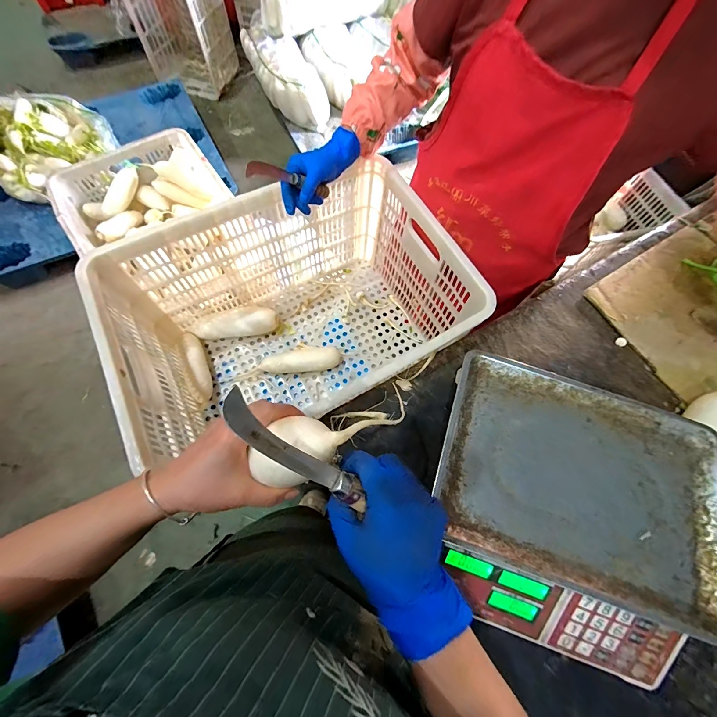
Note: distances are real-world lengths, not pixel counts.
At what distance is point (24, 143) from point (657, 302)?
7.652ft

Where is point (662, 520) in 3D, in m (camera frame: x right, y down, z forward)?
(0.368, 0.196, 0.397)

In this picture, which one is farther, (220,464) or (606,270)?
(606,270)

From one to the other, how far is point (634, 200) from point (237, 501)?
1.47 meters

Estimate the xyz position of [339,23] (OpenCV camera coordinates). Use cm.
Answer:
(-10.6, -185.9, 181.7)

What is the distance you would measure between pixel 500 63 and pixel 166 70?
247.5cm

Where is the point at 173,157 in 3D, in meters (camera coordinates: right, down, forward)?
(-0.597, -0.647, 1.057)

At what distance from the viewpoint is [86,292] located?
20.15 inches

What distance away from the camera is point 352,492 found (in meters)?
0.26

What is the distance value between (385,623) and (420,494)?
0.10 m

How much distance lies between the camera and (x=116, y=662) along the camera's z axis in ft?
0.59

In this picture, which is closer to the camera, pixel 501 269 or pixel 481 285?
pixel 481 285

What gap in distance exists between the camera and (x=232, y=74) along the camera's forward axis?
81.40 inches

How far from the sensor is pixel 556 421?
437mm

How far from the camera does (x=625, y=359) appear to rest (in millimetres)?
572

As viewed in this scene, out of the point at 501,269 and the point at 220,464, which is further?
the point at 501,269

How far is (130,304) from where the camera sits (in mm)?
644

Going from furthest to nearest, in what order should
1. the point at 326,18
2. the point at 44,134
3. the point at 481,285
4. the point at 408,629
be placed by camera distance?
the point at 326,18 → the point at 44,134 → the point at 481,285 → the point at 408,629

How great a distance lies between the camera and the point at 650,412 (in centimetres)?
43.3

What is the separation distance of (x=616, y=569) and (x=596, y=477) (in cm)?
10.0

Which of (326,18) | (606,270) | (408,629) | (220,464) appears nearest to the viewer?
(408,629)

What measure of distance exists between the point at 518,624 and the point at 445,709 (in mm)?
236

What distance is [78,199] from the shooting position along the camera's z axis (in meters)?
1.00
